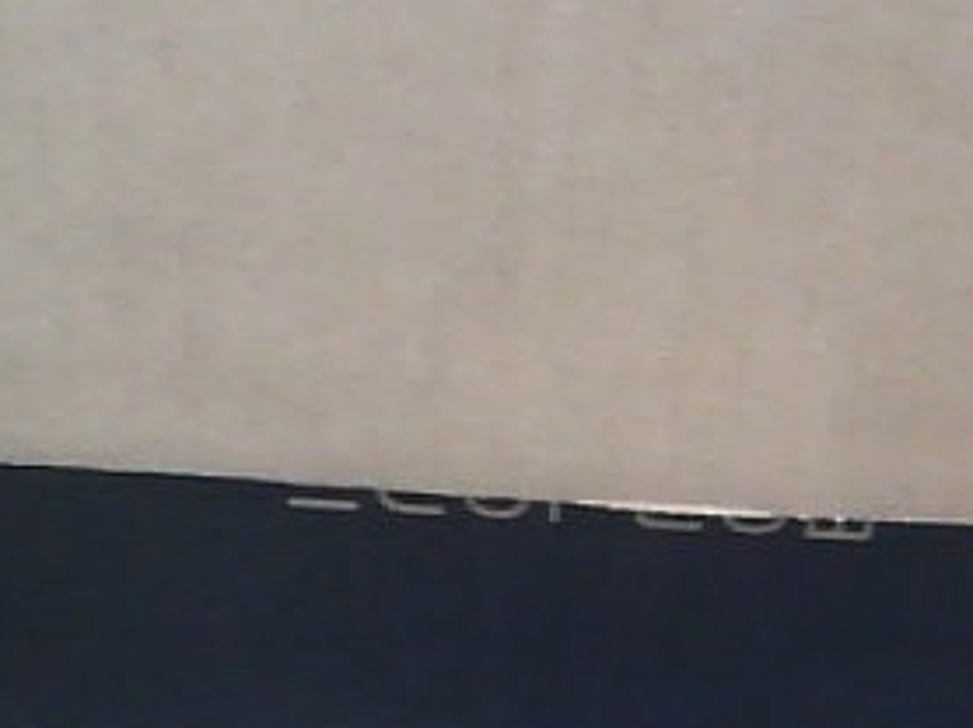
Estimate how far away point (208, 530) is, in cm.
24.7
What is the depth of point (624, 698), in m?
0.262
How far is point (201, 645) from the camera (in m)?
0.256
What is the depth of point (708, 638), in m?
0.257
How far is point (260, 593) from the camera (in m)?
0.252
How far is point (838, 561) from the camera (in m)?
0.250
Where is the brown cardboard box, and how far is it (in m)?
(113, 481), 0.242 m
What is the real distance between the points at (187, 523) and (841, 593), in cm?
9.5
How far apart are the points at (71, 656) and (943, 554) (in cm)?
13.0
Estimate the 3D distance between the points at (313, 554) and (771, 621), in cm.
6.8
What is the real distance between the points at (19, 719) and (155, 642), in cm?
2.7
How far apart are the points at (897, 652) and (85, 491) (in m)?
0.120
